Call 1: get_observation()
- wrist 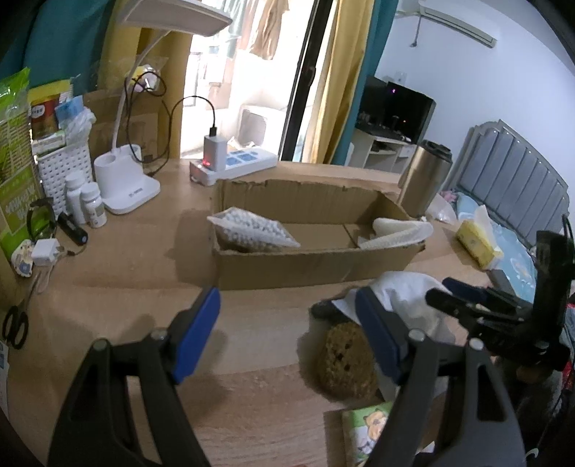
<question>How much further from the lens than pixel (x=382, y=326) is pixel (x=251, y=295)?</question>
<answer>approx. 15.2 cm</answer>
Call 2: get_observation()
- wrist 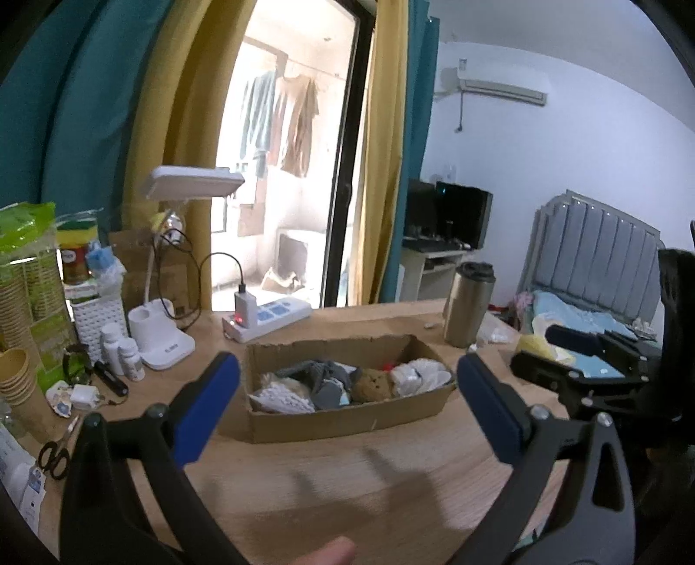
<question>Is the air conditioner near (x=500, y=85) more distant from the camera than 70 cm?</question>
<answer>yes</answer>
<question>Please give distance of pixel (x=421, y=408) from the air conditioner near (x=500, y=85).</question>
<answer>approx. 248.8 cm</answer>
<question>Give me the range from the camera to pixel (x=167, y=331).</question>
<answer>approx. 37.6 cm</answer>
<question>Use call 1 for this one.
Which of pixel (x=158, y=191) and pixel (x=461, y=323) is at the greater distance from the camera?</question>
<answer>pixel (x=158, y=191)</answer>
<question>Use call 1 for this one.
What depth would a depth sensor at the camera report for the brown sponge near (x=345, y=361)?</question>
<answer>approx. 15.9 cm</answer>
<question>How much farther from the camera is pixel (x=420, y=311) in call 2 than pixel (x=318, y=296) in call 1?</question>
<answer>41.9 cm</answer>
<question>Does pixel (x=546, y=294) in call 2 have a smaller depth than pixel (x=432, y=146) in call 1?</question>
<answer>no</answer>
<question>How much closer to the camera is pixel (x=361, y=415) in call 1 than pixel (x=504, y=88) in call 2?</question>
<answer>136.8 cm</answer>
